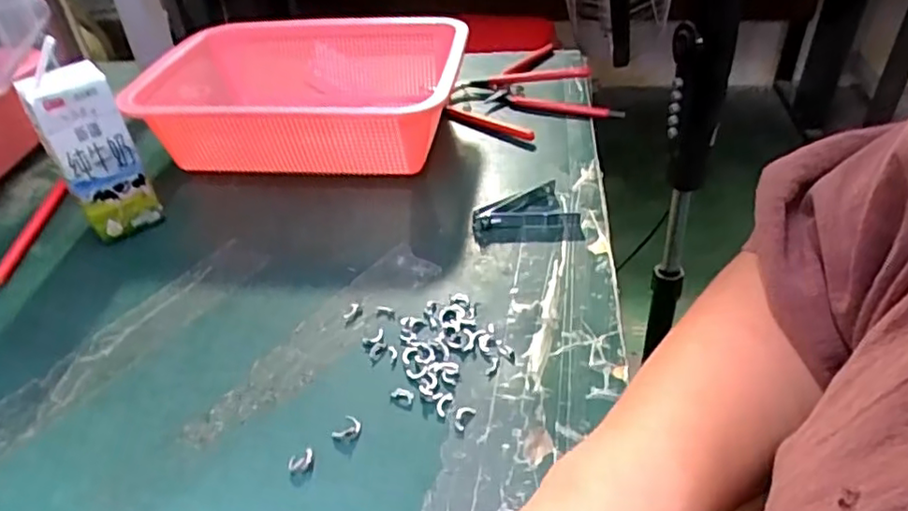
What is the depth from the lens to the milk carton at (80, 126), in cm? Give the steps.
Edge pixels: (46, 36), (142, 227)
Real size across the view ≈ 14.8 cm
Size in pixels = √((142 − 46)² + (227 − 36)²) = 214 px
Focal length ≈ 640 px
Depth = focal length × real size ÷ size in pixels = 640 × 14.8 ÷ 214 = 44.3 cm
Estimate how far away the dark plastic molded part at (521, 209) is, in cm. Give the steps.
Edge pixels: (472, 221), (580, 214)
Real size across the view ≈ 8.0 cm
Size in pixels = √((580 − 472)² + (221 − 214)²) = 108 px
Depth = focal length × real size ÷ size in pixels = 640 × 8.0 ÷ 108 = 47.4 cm
